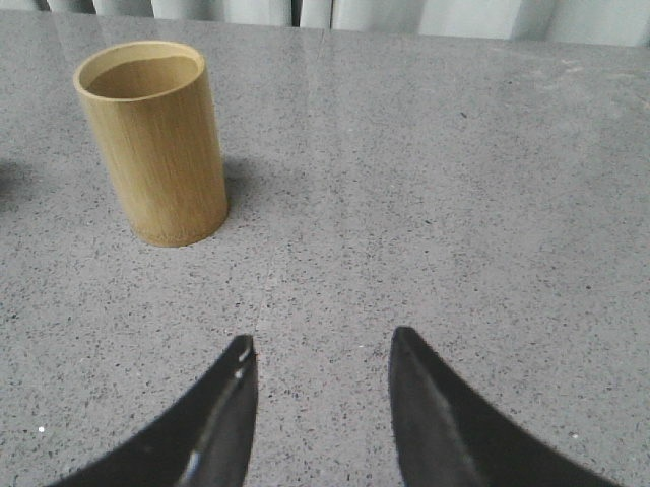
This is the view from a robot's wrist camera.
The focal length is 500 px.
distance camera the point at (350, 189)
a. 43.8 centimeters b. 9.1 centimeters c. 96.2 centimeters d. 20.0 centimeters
a.
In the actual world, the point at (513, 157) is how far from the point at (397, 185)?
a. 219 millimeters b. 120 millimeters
b.
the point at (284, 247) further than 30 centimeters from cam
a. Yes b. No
a.
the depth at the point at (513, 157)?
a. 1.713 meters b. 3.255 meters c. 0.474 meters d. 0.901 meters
c.
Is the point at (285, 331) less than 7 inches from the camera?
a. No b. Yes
a.
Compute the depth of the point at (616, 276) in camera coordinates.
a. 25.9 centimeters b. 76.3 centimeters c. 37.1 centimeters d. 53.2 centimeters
c.
